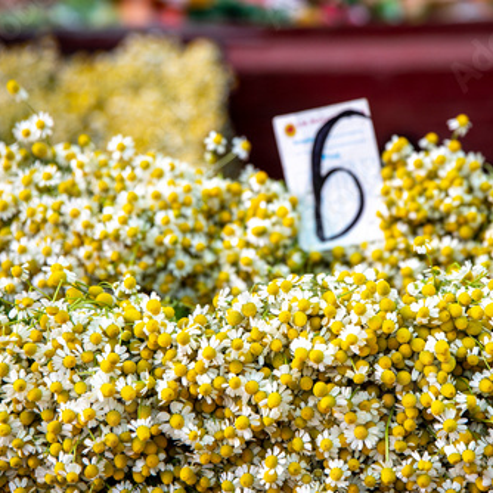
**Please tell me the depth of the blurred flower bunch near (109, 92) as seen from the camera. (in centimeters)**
It's roughly 96.9 cm from the lens.

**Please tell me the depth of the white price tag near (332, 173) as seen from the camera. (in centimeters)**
It's roughly 65.0 cm from the lens.

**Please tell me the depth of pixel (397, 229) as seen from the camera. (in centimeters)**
It's roughly 61.8 cm from the lens.

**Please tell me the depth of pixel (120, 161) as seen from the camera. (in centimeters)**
It's roughly 62.3 cm from the lens.

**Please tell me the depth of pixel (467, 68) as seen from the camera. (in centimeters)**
It's roughly 104.3 cm from the lens.

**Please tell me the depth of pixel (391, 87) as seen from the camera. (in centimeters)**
It's roughly 107.2 cm from the lens.

